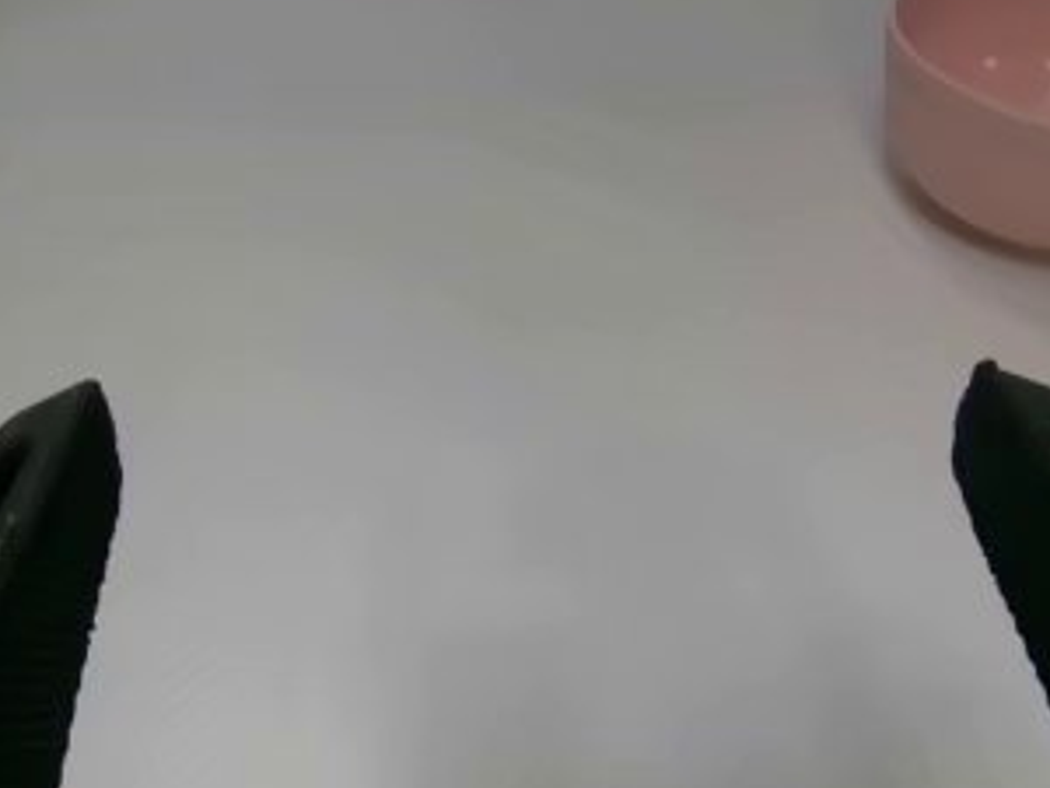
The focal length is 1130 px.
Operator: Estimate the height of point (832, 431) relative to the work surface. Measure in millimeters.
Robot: 0 millimeters
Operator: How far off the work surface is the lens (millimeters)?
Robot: 255 millimeters
